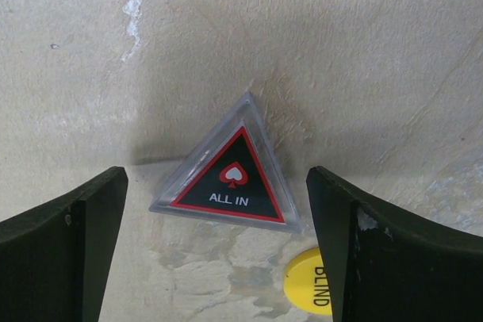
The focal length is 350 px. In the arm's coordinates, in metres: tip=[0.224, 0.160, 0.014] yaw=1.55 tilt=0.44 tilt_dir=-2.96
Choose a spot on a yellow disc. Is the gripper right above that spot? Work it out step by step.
Yellow disc: pixel (306, 285)
Where the gripper would land: (216, 173)
Gap right in the image ≈ 0.047 m
Gap up in the image ≈ -0.072 m
Image right, in the arm's axes = (cos(yaw), sin(yaw)) = (cos(1.55), sin(1.55)) = (0.021, 1.000)
Image up, in the arm's axes = (-sin(yaw), cos(yaw)) = (-1.000, 0.021)
Move = gap right × image right + gap up × image up = 0.047 × (0.021, 1.000) + (-0.072) × (-1.000, 0.021) = (0.073, 0.045) m
New position = tip + move = (0.224, 0.160) + (0.073, 0.045) = (0.297, 0.205) m
Length of the move = √(0.073² + 0.045²) = 0.086 m
Lined up (within 0.02 m)? 0.086 ≥ 0.02, so no
